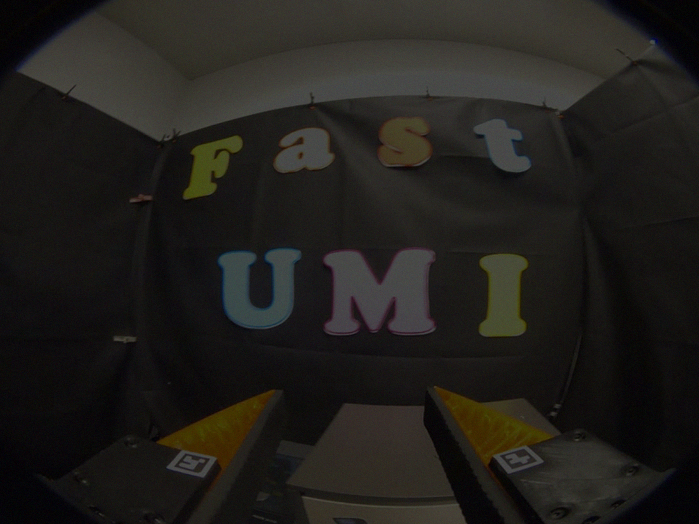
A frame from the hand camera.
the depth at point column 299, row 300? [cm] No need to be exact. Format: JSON {"estimate_cm": 93}
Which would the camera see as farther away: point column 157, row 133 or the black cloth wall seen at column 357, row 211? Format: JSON {"estimate": "point column 157, row 133"}
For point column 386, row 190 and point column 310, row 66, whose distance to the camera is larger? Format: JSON {"estimate": "point column 310, row 66"}
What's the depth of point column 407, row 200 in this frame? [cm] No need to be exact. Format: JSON {"estimate_cm": 92}
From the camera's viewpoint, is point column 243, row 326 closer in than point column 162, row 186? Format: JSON {"estimate": true}
